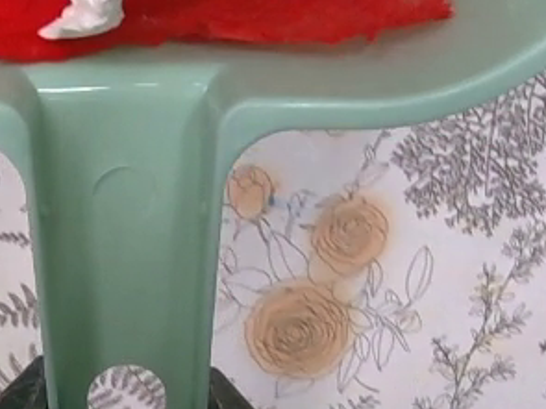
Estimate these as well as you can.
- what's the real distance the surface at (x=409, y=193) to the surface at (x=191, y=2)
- Around 0.181 m, point to point.
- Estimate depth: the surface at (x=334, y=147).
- 0.264 m or so.
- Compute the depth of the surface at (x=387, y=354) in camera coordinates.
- It's roughly 0.285 m from the lens.
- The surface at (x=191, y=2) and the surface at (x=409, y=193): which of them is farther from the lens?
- The surface at (x=409, y=193) is farther.
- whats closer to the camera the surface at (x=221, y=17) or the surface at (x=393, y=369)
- The surface at (x=221, y=17) is nearer.
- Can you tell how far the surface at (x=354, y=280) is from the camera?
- Estimated at 0.276 m.
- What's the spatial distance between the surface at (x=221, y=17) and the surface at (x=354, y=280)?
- It's about 0.186 m.
